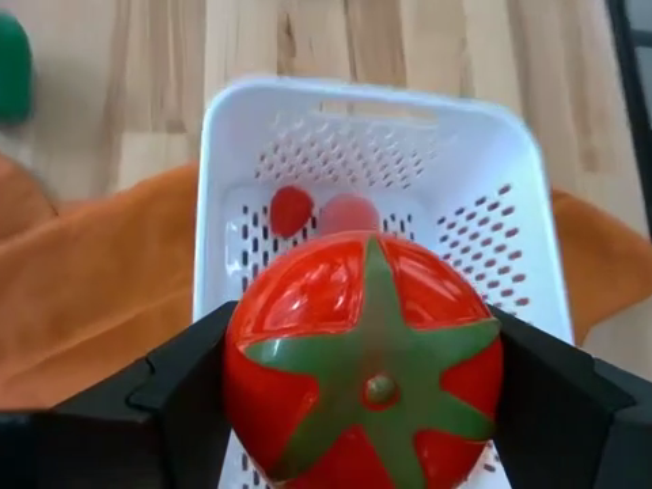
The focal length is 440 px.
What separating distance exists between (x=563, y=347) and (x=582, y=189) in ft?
0.913

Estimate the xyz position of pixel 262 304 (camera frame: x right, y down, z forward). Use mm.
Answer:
(-12, 11, 80)

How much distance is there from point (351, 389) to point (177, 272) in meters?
0.172

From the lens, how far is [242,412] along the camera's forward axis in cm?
7.7

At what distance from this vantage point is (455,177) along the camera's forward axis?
241mm

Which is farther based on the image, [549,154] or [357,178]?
[549,154]

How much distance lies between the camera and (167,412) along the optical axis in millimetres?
61

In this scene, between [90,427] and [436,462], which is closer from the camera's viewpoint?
[90,427]

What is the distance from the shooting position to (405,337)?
75 mm

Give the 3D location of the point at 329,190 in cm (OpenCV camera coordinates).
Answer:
(0.2, -3.1, 25.6)

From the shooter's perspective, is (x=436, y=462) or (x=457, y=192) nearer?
(x=436, y=462)

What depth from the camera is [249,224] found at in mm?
241

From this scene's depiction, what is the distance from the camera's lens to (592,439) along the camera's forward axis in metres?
0.063

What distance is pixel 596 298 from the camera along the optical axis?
0.259m

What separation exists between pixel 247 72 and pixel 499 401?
0.246 metres

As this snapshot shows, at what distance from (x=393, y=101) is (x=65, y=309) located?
177 millimetres

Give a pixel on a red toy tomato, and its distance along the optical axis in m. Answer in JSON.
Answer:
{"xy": [363, 360], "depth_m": 0.074}

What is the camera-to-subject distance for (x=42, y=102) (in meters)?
0.239
